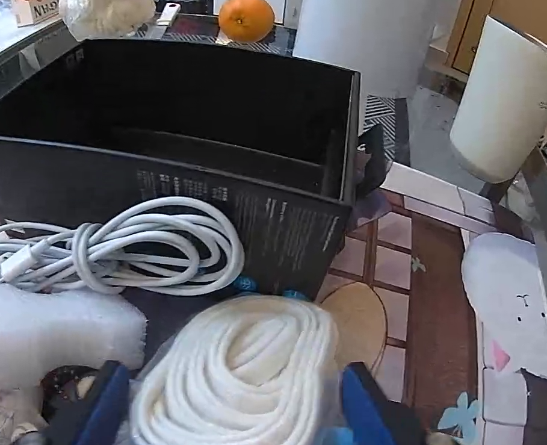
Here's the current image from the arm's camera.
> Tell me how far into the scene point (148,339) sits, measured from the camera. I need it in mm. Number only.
148
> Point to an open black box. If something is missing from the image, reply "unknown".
(170,143)
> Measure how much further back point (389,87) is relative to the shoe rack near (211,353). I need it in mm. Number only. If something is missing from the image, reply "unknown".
unknown
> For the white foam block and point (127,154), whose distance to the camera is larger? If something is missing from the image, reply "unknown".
point (127,154)
